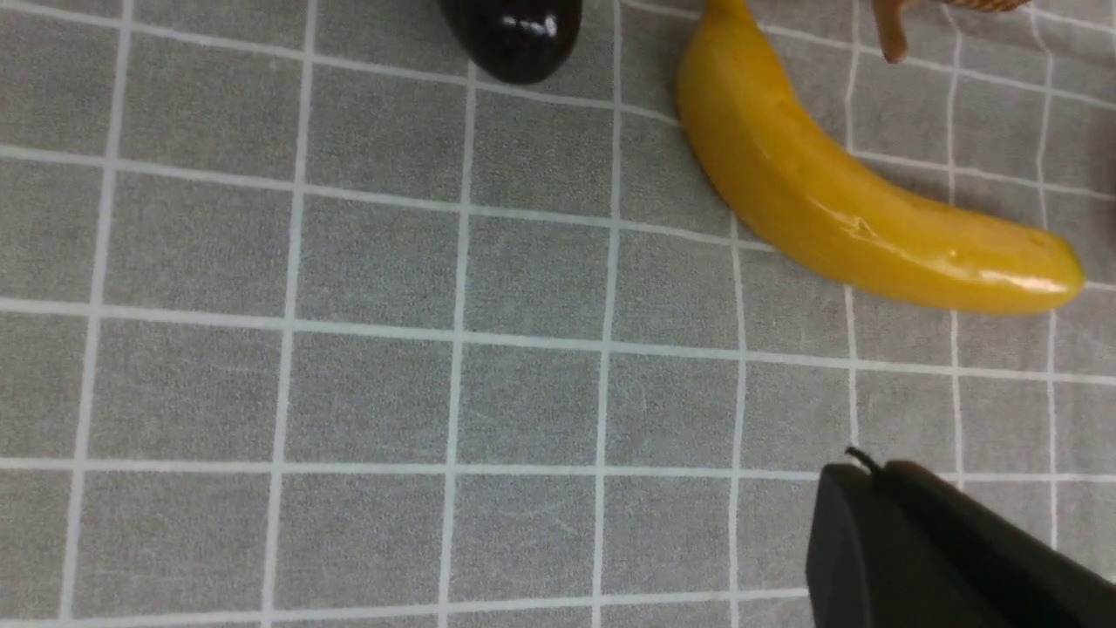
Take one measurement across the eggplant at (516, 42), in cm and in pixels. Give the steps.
Actual size ≈ 3.5 cm
Opposite edges: (458, 42), (575, 42)
Apparent size = 575 - 458 = 117 px
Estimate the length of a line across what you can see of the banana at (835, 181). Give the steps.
Actual size ≈ 15.8 cm
Opposite edges: (680, 65), (1012, 313)
Apparent size = sqrt((1012 - 680)^2 + (313 - 65)^2) = 414 px
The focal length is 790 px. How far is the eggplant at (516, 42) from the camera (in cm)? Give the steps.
Depth = focal length * actual size / apparent size = 790 * 3.5 / 117 = 23.6 cm
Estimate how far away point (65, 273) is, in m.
0.211
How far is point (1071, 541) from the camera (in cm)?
32.5
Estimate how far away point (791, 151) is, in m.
0.257
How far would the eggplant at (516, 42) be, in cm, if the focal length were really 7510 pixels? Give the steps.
Depth = focal length * actual size / apparent size = 7510 * 3.5 / 117 = 224.7 cm
